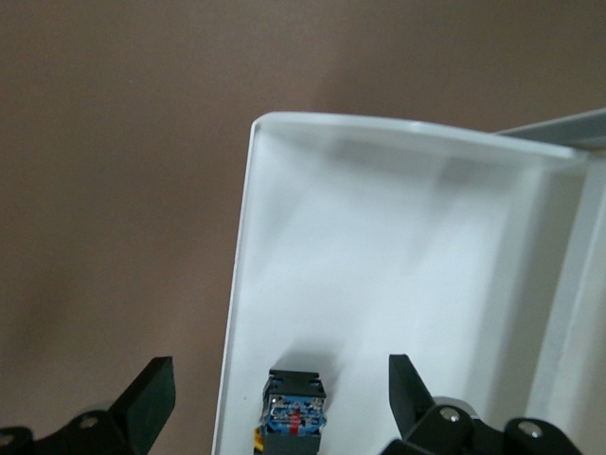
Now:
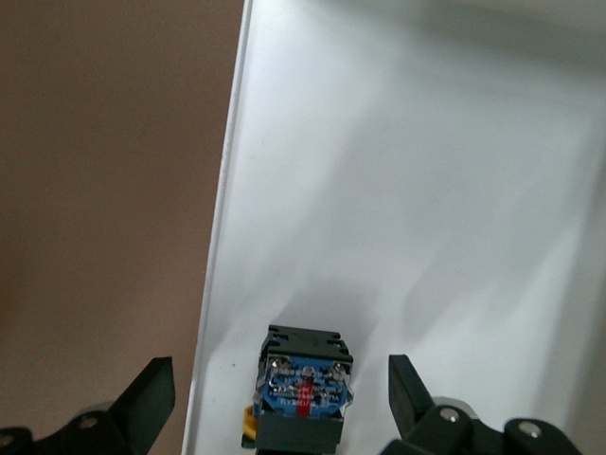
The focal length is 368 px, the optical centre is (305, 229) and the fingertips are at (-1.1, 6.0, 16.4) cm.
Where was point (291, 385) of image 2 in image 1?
[286, 414]
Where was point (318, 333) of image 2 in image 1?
[303, 374]
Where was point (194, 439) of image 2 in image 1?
[219, 451]
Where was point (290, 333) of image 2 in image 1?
[284, 376]
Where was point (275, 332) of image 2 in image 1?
[273, 375]
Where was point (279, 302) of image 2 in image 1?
[276, 354]
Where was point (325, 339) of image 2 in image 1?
[308, 380]
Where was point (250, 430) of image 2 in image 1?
[258, 444]
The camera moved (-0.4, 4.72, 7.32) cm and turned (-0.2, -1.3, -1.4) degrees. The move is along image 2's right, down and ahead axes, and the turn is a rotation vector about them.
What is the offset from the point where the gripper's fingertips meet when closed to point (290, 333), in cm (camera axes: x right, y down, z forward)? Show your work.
Same point in image 1: (284, 376)
Lens distortion: small
Without the rotation = (284, 376) rotated by (0.2, 1.3, 1.4) degrees = (289, 374)
Shift in y = 374 - 333 = 41 px
Pixels from centre = 374 - 229 = 145 px
Depth = (focal length * move down - pixels from centre * move ahead) / shift = (368 * 4.72 - 145 * 7.32) / 41 = (1736.96 - 1061.4) / 41 = 675.56 / 41 = 16.5 cm
Right of the camera = (x - centre x) * depth / focal length = (290 - 305) * 16.5 / 368 = -0.7 cm
Down from the camera = (y - centre y) * depth / focal length = (333 - 229) * 16.5 / 368 = 4.7 cm
Offset = (right, down, depth) - fingertips = (-0.7, 4.7, 16.5) - (-1.1, 6.0, 16.4) = (0.4, -1.3, 0.1) cm
Between the fingers? maybe
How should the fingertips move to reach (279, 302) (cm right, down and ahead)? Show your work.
Same point in image 1: (276, 354)
Lens distortion: small
Without the rotation = (276, 354) rotated by (0.2, 1.3, 1.4) degrees = (281, 352)
Shift in y = 352 - 302 = 50 px
Pixels from centre = 352 - 229 = 123 px
Depth = (focal length * move down - pixels from centre * move ahead) / shift = (368 * 4.72 - 123 * 7.32) / 50 = (1736.96 - 900.36) / 50 = 836.6 / 50 = 16.7 cm
Right of the camera = (x - centre x) * depth / focal length = (279 - 305) * 16.7 / 368 = -1.2 cm
Down from the camera = (y - centre y) * depth / focal length = (302 - 229) * 16.7 / 368 = 3.3 cm
Offset = (right, down, depth) - fingertips = (-1.2, 3.3, 16.7) - (-1.1, 6.0, 16.4) = (-0.1, -2.7, 0.3) cm
Between the fingers? no
